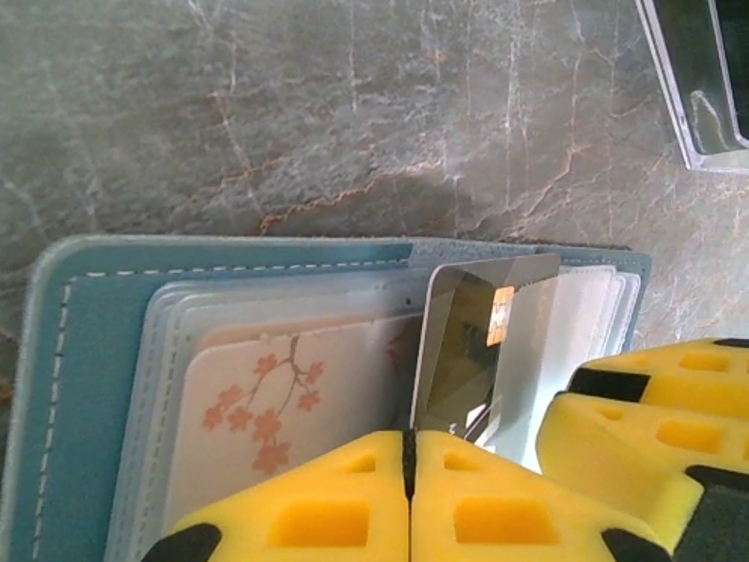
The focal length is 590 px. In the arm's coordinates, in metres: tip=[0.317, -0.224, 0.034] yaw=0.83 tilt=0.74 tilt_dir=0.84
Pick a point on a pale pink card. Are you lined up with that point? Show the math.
Pale pink card: pixel (269, 403)
Spot straight below the gripper: (368, 429)
Gap right in the image ≈ -0.017 m
Gap up in the image ≈ 0.016 m
Image right, in the arm's axes = (cos(yaw), sin(yaw)) = (cos(0.83), sin(0.83)) = (0.675, 0.738)
Image up, in the arm's axes = (-sin(yaw), cos(yaw)) = (-0.738, 0.675)
Move = gap right × image right + gap up × image up = -0.017 × (0.675, 0.738) + 0.016 × (-0.738, 0.675) = (-0.023, -0.002) m
Target = tip + move = (0.317, -0.224) + (-0.023, -0.002) = (0.294, -0.226) m
Distance to move = √((-0.023)² + (-0.002)²) = 0.023 m
Lined up (within 0.02 m)? 0.023 ≥ 0.02, so no
